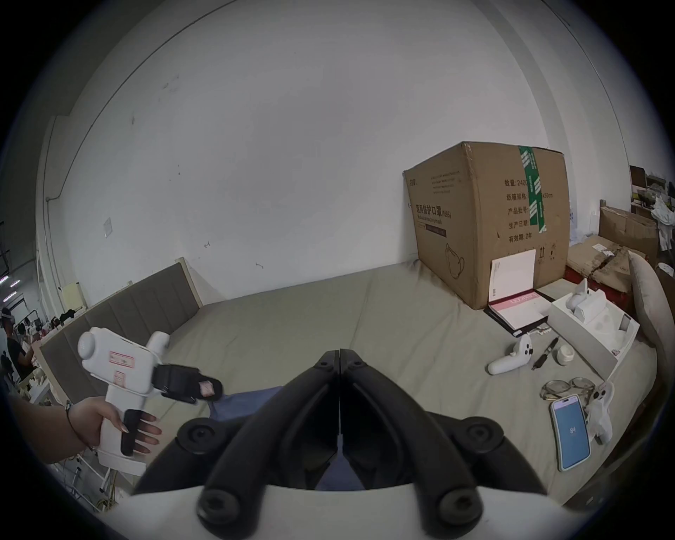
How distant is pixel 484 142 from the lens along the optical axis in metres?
0.37

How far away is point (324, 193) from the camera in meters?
1.02

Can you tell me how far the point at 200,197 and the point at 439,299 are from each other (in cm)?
141.8

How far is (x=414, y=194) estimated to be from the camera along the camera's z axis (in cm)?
90.3

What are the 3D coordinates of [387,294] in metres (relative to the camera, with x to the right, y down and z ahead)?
(0.202, 0.099, 0.783)

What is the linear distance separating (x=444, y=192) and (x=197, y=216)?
4.496 feet

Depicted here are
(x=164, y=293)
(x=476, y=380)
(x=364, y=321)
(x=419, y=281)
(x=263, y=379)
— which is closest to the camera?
(x=476, y=380)

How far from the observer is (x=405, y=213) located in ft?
3.41

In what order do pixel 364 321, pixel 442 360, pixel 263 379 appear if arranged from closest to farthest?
pixel 442 360 → pixel 263 379 → pixel 364 321

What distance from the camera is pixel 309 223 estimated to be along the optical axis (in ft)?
3.52

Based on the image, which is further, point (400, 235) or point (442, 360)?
point (400, 235)

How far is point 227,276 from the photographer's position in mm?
1188

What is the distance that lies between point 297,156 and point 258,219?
16.31 inches

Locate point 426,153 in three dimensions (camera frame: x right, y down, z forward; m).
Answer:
(0.493, -0.650, 0.915)

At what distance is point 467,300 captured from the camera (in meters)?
0.58

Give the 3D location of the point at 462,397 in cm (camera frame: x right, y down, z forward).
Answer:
(24.6, 24.9, 28.8)

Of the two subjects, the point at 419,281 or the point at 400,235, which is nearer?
the point at 419,281

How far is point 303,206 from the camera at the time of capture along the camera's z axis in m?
1.04

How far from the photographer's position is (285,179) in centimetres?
100.0

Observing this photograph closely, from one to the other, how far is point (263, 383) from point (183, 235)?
4.000 feet

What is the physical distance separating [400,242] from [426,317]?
1.987ft

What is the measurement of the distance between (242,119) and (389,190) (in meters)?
0.98

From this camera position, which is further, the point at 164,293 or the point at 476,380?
the point at 164,293
